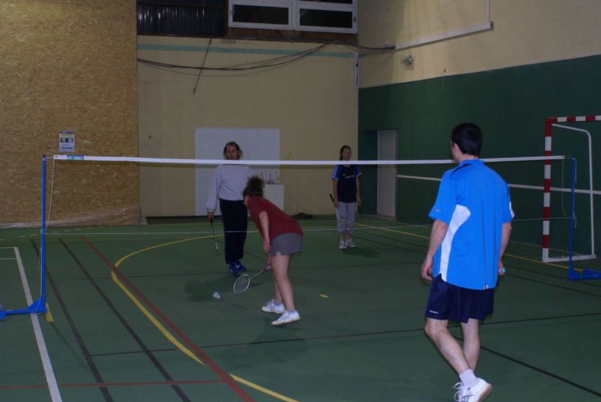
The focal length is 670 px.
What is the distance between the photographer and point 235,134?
1885 centimetres

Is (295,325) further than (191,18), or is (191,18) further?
(191,18)

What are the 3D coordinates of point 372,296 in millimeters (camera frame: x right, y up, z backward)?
(952, -1266, -8912)

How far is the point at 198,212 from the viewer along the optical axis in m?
18.6

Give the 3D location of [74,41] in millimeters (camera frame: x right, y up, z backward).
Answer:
(-5437, 3851, -16256)

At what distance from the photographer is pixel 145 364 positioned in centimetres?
606

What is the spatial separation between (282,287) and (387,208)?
477 inches

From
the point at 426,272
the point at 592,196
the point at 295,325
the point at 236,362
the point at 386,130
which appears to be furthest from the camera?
the point at 386,130

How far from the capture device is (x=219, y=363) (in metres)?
6.11

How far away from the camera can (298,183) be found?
19.1m

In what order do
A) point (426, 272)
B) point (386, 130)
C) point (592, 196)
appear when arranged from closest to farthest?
1. point (426, 272)
2. point (592, 196)
3. point (386, 130)

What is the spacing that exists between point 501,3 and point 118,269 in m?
9.33

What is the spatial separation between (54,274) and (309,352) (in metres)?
5.31

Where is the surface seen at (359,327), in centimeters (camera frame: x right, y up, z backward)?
(65, -139, -742)

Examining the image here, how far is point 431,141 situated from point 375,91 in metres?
3.00

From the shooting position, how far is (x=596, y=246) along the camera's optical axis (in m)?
12.2

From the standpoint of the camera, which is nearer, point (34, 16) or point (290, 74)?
point (34, 16)

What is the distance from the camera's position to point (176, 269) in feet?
35.3

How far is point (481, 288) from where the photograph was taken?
4651 millimetres

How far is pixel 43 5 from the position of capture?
16.0m

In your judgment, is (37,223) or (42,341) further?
(37,223)

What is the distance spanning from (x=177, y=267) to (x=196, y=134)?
8199 millimetres

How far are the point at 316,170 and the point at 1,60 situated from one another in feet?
27.8
